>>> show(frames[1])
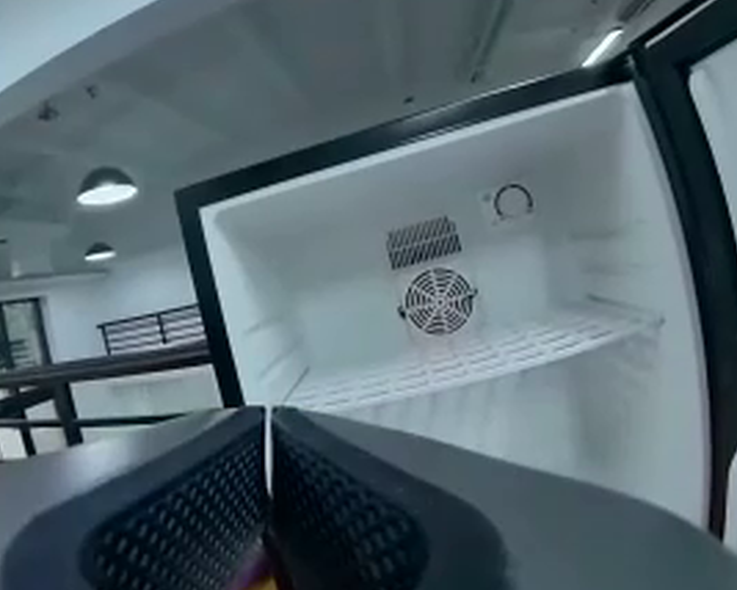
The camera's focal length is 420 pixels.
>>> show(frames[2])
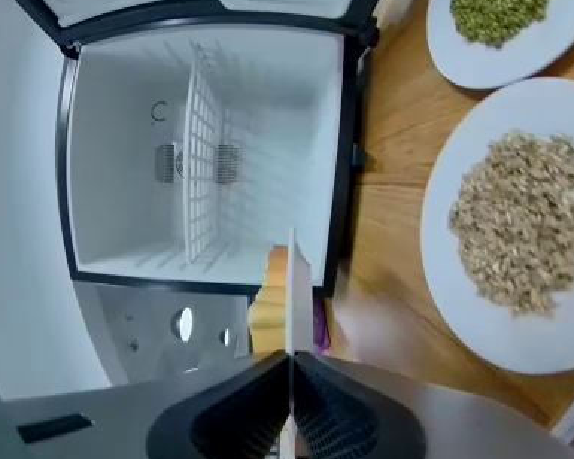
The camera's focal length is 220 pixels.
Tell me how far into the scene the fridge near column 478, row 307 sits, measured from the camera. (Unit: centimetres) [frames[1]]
It's roughly 52.9 centimetres from the lens.
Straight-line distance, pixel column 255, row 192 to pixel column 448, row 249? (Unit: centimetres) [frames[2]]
Estimated: 43.2 centimetres.
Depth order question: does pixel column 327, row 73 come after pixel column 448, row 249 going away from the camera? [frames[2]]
Yes
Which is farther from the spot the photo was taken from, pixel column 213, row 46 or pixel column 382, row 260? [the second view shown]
The farther one is pixel column 213, row 46.
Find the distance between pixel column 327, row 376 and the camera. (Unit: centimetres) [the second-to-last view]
I'd say 48.7 centimetres.
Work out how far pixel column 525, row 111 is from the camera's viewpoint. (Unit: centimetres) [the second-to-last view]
About 30.6 centimetres.
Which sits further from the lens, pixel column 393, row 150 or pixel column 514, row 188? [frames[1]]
That would be pixel column 514, row 188.
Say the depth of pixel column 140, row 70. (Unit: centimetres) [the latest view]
Close to 34.2 centimetres.
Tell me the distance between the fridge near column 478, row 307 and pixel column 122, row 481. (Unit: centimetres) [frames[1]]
About 49.5 centimetres apart.
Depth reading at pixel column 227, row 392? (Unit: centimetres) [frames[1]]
Approximately 34.4 centimetres.
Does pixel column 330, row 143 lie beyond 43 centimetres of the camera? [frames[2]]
No
